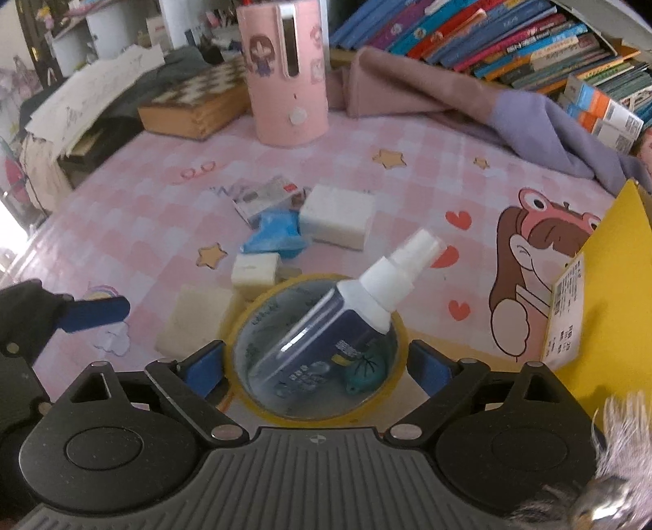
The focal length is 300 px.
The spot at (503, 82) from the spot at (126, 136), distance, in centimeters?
63.7 centimeters
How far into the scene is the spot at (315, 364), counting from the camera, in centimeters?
13.3 centimeters
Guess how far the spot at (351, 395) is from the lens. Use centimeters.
12.6 centimeters
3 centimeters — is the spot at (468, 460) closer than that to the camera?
No
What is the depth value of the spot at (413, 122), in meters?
0.346 meters
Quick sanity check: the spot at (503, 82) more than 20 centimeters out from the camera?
Yes
